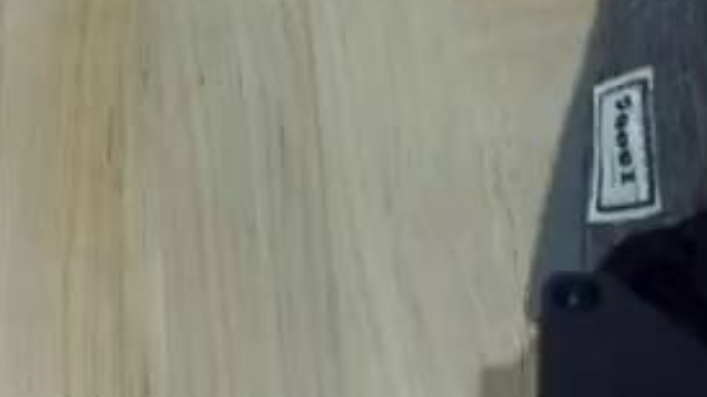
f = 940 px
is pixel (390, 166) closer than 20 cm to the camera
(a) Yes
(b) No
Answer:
(b)
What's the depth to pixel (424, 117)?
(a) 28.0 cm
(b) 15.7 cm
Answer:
(a)
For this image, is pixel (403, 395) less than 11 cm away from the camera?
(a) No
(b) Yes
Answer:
(a)
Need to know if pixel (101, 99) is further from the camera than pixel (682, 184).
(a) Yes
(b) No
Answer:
(a)
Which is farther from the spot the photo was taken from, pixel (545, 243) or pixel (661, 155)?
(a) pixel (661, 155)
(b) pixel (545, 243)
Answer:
(b)
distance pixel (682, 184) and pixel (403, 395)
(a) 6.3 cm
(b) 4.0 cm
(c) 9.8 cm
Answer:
(c)
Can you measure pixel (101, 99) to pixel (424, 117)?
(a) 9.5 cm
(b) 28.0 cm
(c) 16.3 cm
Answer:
(a)
